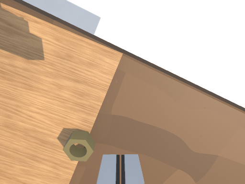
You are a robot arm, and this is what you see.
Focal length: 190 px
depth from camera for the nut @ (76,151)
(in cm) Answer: 23.6 cm
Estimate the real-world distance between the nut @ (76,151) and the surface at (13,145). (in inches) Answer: 3.3 in
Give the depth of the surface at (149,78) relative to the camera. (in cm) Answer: 20.8 cm
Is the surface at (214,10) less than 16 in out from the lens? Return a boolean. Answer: false
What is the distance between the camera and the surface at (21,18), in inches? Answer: 7.2 in
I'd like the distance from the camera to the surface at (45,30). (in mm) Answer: 187 mm
